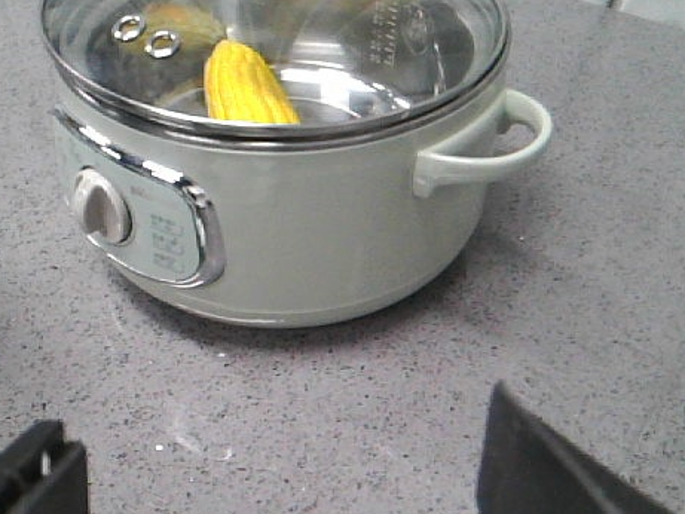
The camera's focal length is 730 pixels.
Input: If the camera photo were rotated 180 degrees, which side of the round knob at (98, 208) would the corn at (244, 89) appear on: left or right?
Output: Left
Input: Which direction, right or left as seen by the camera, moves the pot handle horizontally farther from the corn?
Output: Right
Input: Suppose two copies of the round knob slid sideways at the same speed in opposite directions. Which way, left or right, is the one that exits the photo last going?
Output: Right
